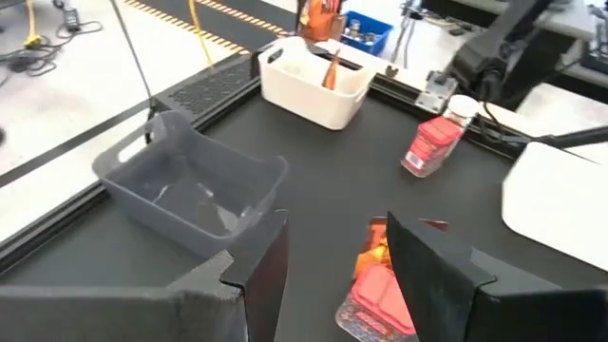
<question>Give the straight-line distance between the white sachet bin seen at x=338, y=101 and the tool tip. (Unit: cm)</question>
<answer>43.5 cm</answer>
